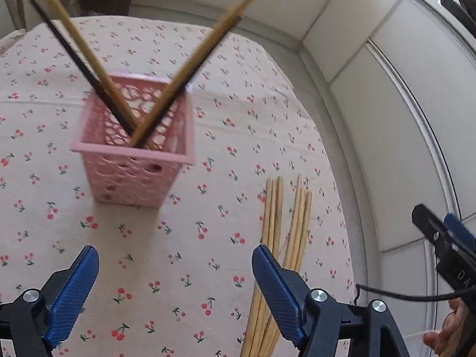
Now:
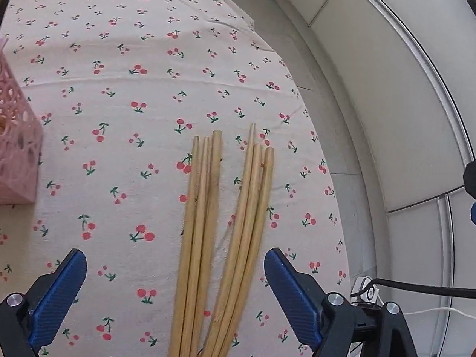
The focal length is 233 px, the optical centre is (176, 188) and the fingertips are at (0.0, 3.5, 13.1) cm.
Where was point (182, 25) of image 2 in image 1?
[254, 91]
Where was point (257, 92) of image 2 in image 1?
[302, 151]
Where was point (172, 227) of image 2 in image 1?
[255, 236]
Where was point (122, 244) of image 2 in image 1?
[225, 244]
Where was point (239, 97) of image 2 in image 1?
[291, 154]
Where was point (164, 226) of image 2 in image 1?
[251, 235]
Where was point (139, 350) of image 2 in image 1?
[228, 323]
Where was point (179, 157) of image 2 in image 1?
[258, 191]
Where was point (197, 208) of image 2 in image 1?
[270, 226]
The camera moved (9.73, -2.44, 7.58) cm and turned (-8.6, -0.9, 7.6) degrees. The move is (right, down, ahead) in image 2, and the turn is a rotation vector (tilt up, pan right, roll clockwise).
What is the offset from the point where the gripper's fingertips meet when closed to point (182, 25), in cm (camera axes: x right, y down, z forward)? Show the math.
Same point in image 1: (254, 91)
Lens distortion: too large to triangulate
Depth by eye ≈ 22.7 cm
Right of the camera ≈ 0.7 cm
Down from the camera ≈ -19.4 cm
From the fingertips = (right, down, depth) - fingertips = (0.7, -19.4, 22.7) - (0.0, 3.5, 13.1) = (0.7, -22.9, 9.6) cm
Between the fingers? no
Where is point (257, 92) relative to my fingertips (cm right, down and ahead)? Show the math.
Same point in image 1: (302, 151)
Lens distortion: too large to triangulate
Depth by eye ≈ 22.5 cm
Right of the camera ≈ 8.8 cm
Down from the camera ≈ -10.4 cm
From the fingertips = (right, down, depth) - fingertips = (8.8, -10.4, 22.5) - (0.0, 3.5, 13.1) = (8.8, -13.9, 9.4) cm
Between the fingers? no
